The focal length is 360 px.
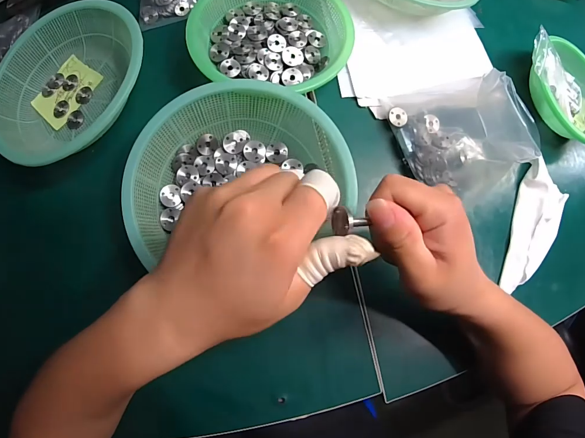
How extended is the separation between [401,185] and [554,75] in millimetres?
326

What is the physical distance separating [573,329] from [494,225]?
0.38 metres

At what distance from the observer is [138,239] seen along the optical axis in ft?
0.87

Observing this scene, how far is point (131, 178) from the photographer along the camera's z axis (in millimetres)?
271

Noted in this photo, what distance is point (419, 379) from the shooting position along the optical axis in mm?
329

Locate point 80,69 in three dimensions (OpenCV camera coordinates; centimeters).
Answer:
(-25.1, -17.0, 33.9)

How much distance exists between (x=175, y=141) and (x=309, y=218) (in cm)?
18.5

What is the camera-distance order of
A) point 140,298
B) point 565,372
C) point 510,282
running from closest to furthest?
point 140,298 → point 565,372 → point 510,282

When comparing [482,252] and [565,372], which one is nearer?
[565,372]

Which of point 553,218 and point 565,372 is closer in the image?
point 565,372

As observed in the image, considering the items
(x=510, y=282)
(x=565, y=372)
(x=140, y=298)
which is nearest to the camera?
(x=140, y=298)

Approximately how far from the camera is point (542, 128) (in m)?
0.40

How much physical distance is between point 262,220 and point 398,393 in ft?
0.85

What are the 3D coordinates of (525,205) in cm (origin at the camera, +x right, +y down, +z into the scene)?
(27.6, -1.4, 36.3)

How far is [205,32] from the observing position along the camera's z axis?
13.01 inches

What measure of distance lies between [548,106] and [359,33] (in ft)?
0.84

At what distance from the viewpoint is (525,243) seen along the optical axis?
0.36m

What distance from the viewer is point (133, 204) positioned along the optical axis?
0.27 m

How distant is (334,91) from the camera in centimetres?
36.6

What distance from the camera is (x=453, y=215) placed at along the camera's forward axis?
0.711 feet

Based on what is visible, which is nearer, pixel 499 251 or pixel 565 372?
pixel 565 372

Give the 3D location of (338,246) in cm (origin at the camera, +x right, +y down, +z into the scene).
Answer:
(2.6, 1.5, 20.1)

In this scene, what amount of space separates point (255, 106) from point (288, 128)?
3.8cm
